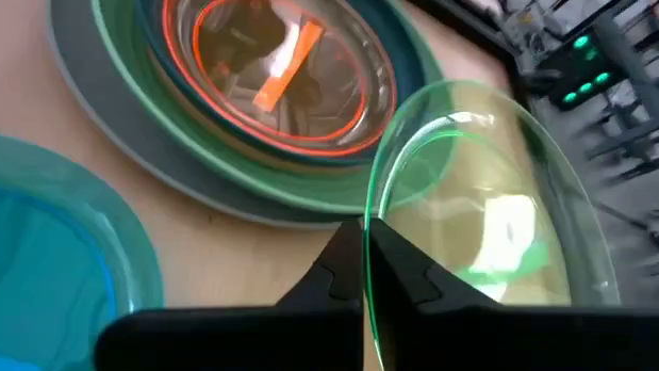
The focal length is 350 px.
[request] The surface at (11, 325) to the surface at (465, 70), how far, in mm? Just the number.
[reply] 435
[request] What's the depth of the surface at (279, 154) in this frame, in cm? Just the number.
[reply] 18.0
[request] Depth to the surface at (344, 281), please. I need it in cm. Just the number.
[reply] 6.6
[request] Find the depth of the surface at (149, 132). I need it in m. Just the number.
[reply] 0.166
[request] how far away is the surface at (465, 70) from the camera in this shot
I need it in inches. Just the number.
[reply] 15.9
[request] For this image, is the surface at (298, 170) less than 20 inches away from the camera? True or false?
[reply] True
